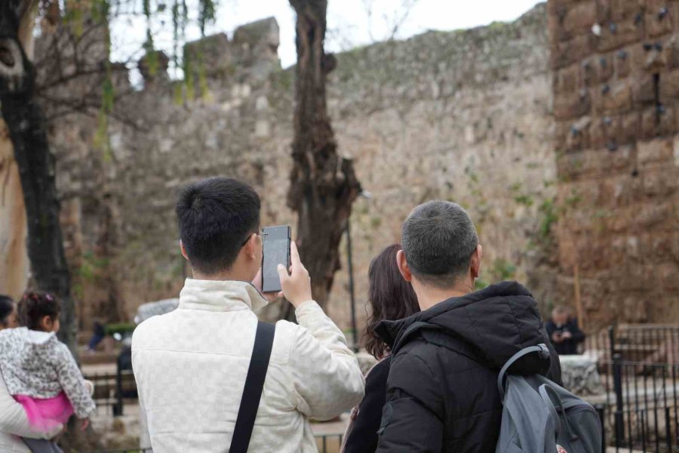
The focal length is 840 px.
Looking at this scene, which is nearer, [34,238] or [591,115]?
[34,238]

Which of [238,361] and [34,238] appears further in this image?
[34,238]

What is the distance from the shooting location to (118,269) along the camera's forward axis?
1925cm

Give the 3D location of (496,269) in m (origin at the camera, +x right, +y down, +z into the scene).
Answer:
(2.46, 0.68, 13.23)

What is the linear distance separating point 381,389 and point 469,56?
12.4m

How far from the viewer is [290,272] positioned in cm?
211

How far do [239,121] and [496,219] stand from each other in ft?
21.1

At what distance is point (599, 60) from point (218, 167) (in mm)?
8605

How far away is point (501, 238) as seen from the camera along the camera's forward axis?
1337cm

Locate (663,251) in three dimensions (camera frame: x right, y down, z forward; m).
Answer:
(4.31, 0.33, 11.20)

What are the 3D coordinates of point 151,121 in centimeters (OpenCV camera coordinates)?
(-413, -231, 1844)

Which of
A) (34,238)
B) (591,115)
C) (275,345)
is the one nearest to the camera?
(275,345)

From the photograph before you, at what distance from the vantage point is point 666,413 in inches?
219

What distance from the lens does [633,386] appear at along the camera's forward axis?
29.8ft

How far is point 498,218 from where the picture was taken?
13.4 metres

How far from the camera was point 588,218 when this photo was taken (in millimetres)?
12086

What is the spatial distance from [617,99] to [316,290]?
5.88m

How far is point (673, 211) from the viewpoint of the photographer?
36.3ft

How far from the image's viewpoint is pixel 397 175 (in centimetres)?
1486

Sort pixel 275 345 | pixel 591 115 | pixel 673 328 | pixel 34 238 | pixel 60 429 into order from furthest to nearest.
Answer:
pixel 591 115 → pixel 673 328 → pixel 34 238 → pixel 60 429 → pixel 275 345

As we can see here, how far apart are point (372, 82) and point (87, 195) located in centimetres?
802

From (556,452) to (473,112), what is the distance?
12395 mm
